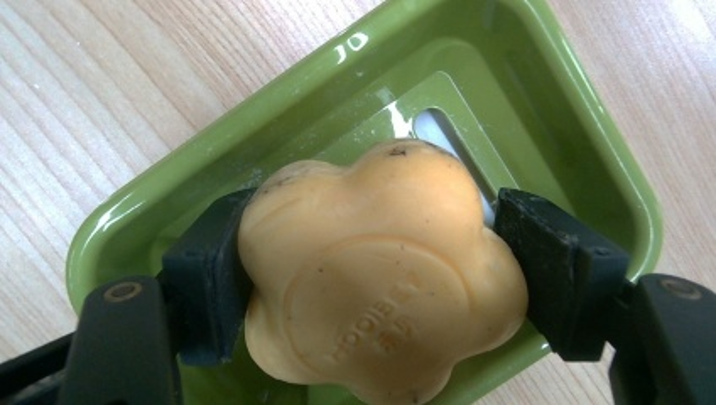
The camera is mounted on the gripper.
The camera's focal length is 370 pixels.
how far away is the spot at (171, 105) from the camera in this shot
11.4 centimeters
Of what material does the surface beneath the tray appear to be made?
Wood or wood-effect laminate.
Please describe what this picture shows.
The picture shows a dark gripper with its jaws on either side of a light orange, flower-shaped object with raised lettering, above a glossy green tray on a pale wood-grain surface.
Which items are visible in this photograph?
A flower-shaped orange object resembling soap, a green tray, a dark two-sided gripper and a wood-grain surface are visible.
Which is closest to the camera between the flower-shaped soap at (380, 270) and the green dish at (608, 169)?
The flower-shaped soap
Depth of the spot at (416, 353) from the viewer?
6.6 centimeters
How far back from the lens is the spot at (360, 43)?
8.1 centimeters
